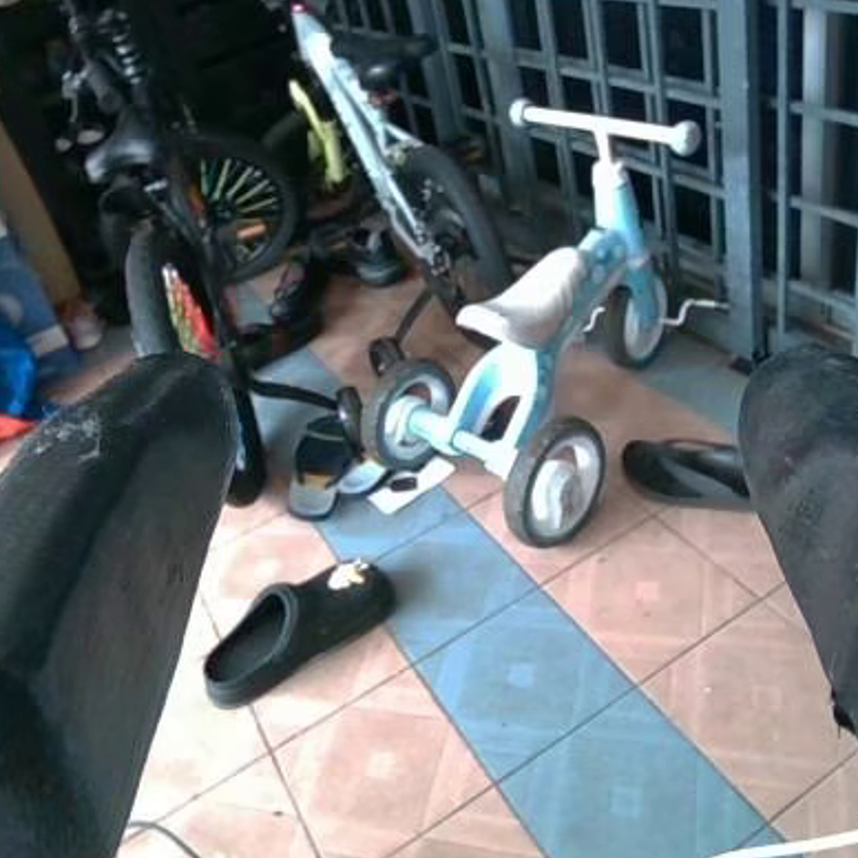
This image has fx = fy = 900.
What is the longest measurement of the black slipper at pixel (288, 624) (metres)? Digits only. 0.254
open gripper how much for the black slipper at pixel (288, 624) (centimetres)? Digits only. 10.6
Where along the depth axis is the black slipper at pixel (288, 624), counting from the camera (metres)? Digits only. 1.094
